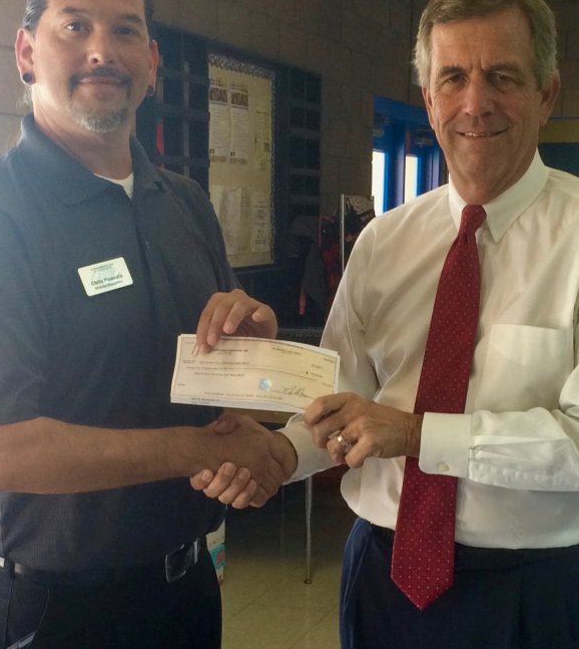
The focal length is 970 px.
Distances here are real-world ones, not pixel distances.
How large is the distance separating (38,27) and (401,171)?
7304 mm

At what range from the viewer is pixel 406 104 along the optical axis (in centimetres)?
801

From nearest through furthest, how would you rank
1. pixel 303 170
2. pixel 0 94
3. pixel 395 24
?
pixel 0 94
pixel 303 170
pixel 395 24

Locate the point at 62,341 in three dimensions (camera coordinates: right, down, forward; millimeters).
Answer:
(-386, 29, 1657)

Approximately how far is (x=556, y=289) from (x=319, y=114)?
468cm

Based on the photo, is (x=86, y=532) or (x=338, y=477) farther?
(x=338, y=477)

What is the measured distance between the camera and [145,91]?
186cm

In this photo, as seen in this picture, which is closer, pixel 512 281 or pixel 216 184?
pixel 512 281

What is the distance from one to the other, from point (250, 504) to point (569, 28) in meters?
8.59

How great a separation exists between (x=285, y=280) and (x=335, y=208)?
3.26 feet

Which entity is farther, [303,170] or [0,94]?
[303,170]

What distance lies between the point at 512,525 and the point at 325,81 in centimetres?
505

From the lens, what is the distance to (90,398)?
1680 millimetres

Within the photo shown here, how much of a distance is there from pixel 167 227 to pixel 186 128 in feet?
9.44

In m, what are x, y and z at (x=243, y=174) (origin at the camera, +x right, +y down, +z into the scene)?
(-0.25, -0.81, 5.28)

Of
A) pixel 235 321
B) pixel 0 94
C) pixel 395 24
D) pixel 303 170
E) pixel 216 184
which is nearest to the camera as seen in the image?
pixel 235 321

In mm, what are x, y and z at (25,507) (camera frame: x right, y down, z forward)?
(-455, 314, 1674)

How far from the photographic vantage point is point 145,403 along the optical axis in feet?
5.68

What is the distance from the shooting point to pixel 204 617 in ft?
6.15

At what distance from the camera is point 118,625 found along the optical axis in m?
1.71

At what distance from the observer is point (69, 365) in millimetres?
1663

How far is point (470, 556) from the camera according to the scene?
65.1 inches

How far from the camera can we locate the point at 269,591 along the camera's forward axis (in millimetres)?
4078
